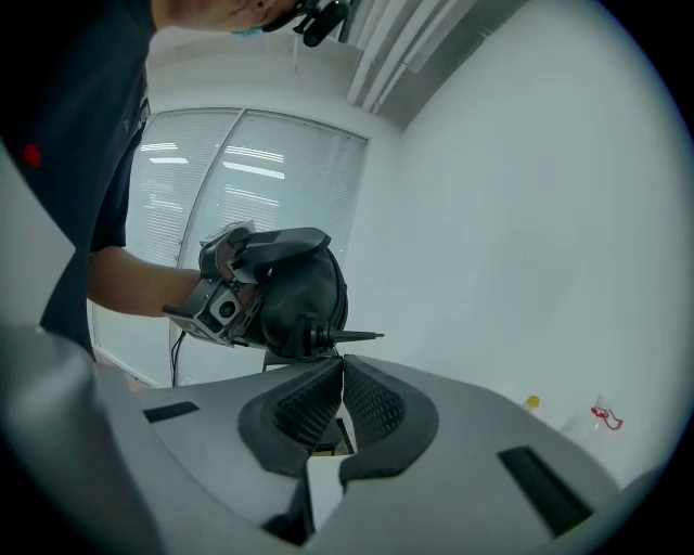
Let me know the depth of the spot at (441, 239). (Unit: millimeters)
637 mm
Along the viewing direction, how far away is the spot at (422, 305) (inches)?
25.9 in
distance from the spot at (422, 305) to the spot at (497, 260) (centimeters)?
34.5 cm
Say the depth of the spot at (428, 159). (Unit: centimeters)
82.1 cm
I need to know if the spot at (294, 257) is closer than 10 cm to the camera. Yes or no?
no
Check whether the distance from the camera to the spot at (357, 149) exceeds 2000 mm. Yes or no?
no
